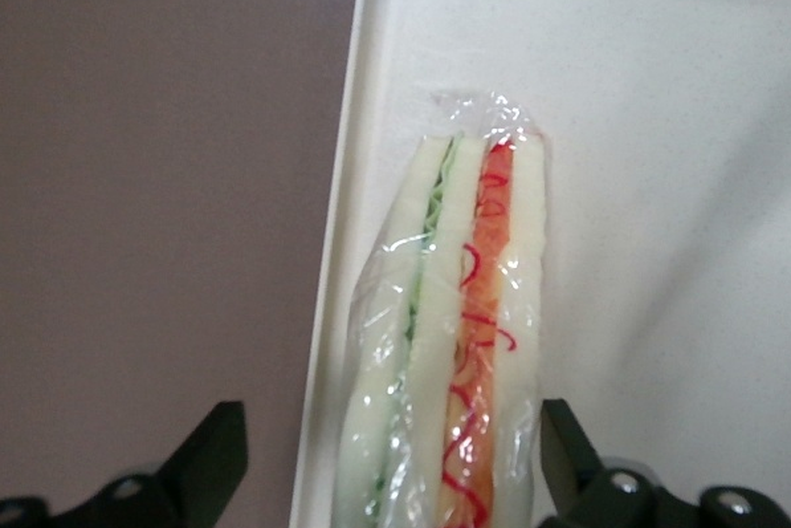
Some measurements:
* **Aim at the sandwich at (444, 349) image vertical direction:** up
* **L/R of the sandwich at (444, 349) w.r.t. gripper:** right
